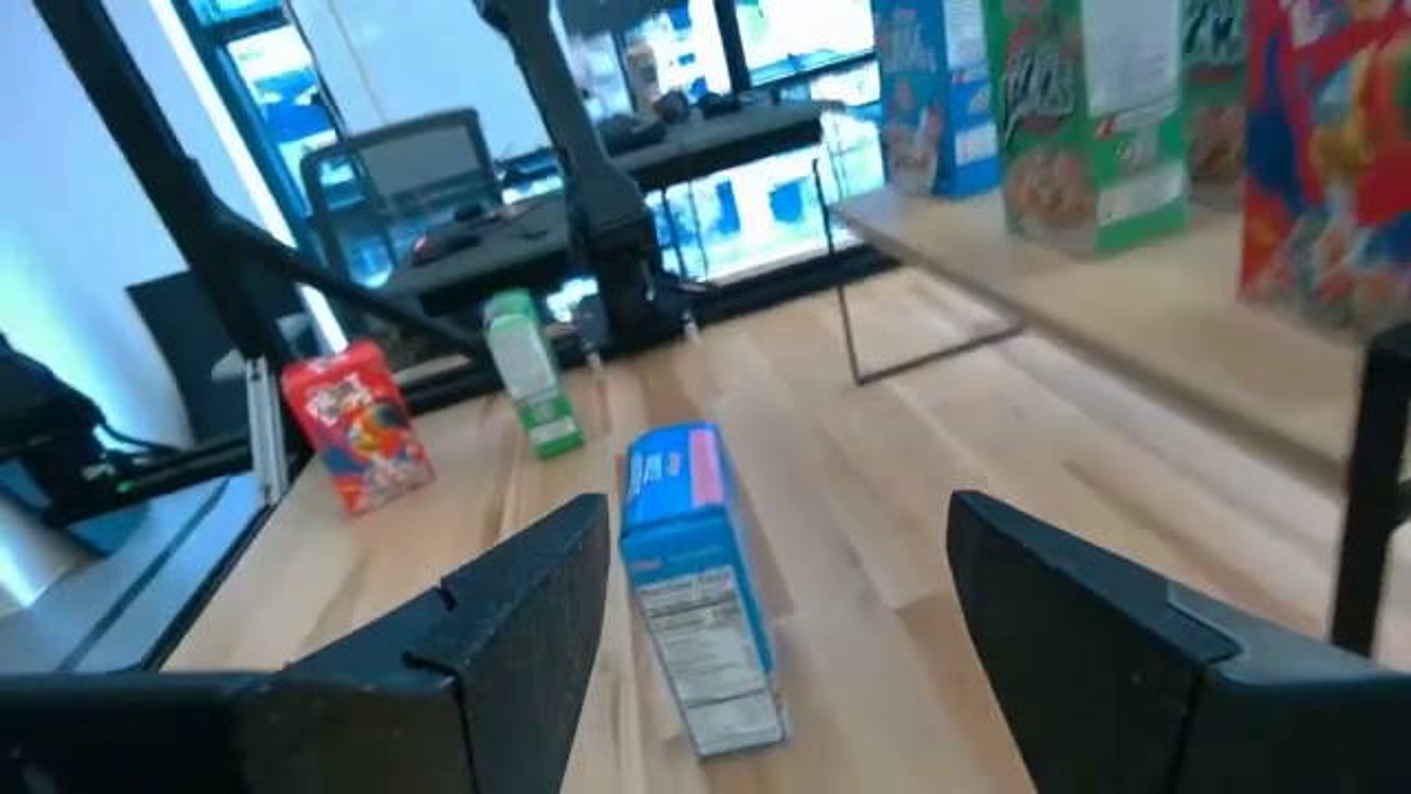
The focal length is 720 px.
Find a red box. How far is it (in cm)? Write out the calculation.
Pixel: (340, 387)
Endpoints: (325, 358), (392, 498)
Apparent size = sqrt((392 - 325)^2 + (498 - 358)^2) = 155 px
Physical size ≈ 12.8 cm
Distance = focal length * physical size / apparent size = 720 * 12.8 / 155 = 59.5 cm
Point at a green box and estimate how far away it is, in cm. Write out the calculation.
Pixel: (516, 340)
Endpoints: (499, 293), (559, 452)
Apparent size = sqrt((559 - 499)^2 + (452 - 293)^2) = 170 px
Physical size ≈ 14.1 cm
Distance = focal length * physical size / apparent size = 720 * 14.1 / 170 = 59.7 cm
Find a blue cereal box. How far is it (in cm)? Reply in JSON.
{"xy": [938, 117], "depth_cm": 42.1}
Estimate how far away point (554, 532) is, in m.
0.090
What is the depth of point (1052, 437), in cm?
44.8
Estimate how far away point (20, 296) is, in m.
2.653
